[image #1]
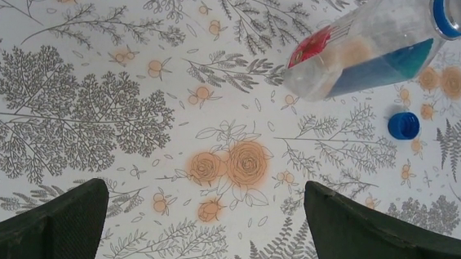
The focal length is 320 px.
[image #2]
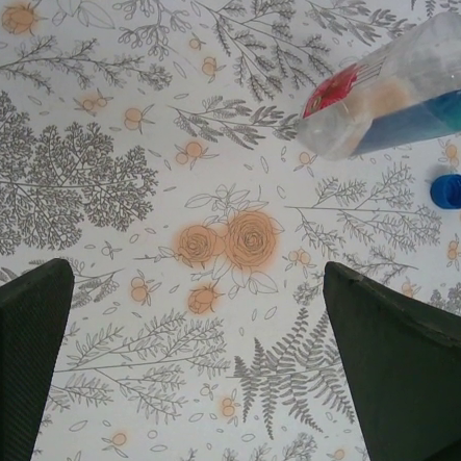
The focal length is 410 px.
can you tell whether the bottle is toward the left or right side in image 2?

Right.

